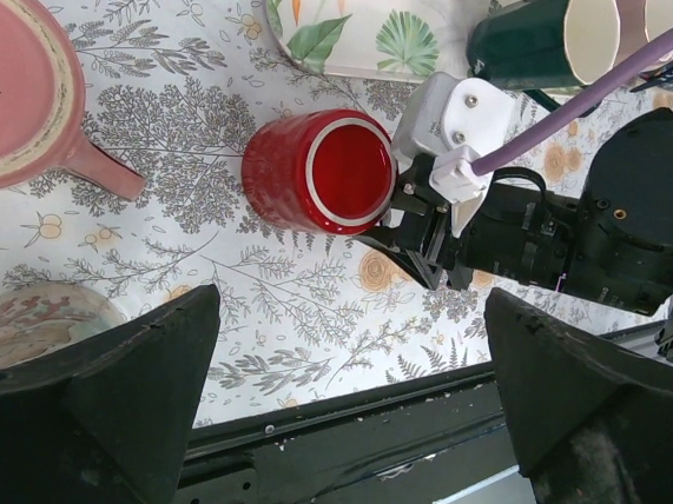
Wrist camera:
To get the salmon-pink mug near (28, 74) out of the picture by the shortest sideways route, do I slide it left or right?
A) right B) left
B
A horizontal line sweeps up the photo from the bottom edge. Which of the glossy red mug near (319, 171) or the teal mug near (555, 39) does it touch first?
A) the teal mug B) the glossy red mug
B
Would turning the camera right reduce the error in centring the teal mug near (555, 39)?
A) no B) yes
B
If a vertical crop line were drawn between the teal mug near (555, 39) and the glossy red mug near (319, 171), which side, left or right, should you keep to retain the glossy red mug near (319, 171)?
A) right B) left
B
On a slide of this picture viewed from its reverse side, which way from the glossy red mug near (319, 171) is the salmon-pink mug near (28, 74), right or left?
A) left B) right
B
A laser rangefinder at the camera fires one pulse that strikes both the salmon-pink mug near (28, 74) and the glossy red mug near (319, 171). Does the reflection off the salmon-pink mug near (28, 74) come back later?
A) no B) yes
A
